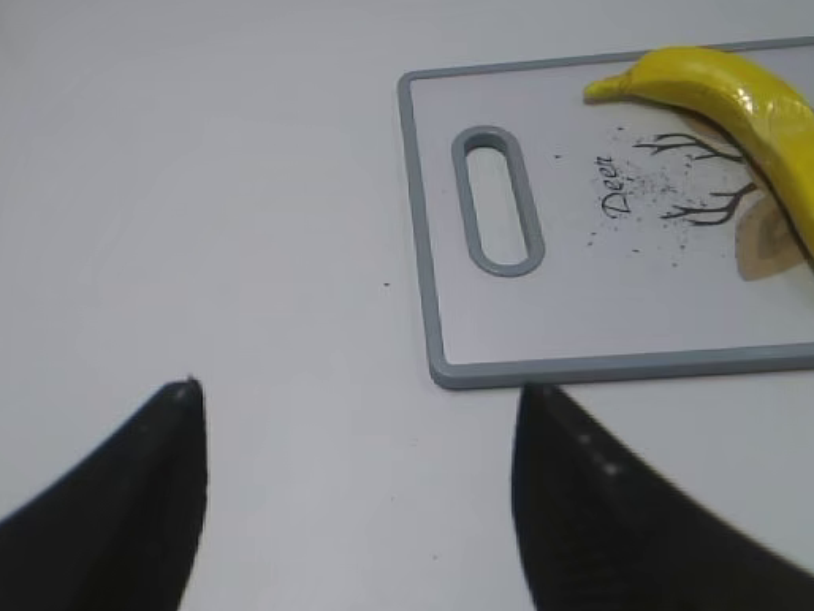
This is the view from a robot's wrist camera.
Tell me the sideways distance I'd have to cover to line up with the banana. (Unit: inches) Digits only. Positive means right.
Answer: +9.0
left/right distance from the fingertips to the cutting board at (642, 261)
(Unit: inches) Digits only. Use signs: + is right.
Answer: +5.9
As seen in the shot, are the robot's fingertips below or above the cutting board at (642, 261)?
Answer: below
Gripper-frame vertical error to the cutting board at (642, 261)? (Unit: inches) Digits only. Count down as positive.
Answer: +3.2
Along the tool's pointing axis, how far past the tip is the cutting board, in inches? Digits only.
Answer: 10.7
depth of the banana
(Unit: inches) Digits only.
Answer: 16.1
